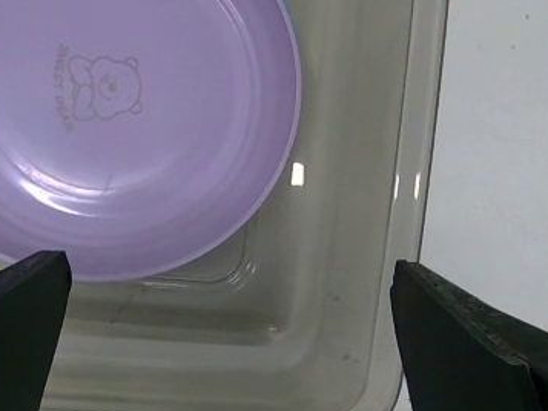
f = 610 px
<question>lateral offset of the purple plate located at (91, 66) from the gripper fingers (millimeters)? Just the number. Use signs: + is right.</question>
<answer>-73</answer>
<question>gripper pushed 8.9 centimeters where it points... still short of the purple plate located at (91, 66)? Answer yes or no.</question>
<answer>yes</answer>
